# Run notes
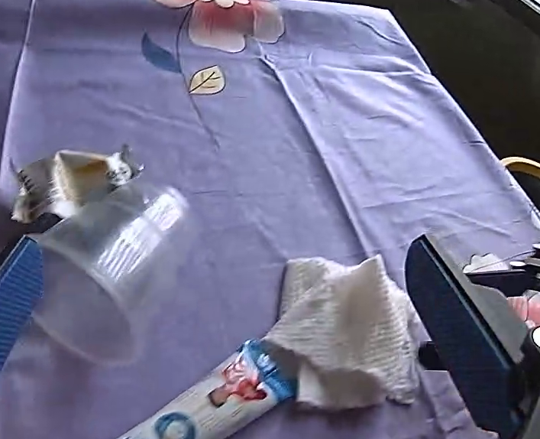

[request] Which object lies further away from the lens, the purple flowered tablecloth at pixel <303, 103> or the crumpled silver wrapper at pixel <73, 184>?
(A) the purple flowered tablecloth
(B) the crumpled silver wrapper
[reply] A
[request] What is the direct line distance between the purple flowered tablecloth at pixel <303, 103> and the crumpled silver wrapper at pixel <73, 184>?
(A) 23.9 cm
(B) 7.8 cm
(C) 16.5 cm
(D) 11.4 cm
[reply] A
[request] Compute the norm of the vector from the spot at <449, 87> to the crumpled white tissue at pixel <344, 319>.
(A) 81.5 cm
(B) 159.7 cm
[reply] A
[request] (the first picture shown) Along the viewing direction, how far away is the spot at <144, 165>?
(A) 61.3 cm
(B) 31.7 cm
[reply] B
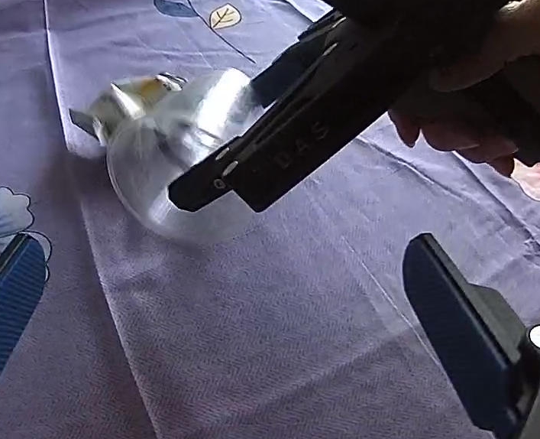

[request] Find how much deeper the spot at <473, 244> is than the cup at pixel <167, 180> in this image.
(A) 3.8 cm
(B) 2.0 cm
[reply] A
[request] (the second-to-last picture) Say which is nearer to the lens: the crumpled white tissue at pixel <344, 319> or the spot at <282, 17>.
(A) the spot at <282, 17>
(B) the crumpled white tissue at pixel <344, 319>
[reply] B
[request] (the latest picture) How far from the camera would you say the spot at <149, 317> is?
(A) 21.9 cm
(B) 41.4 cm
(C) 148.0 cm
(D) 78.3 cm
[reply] A
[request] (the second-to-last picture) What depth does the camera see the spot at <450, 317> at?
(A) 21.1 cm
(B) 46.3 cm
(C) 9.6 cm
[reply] C
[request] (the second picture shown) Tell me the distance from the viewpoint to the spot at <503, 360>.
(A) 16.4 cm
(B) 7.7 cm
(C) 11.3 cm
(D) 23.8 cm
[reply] B
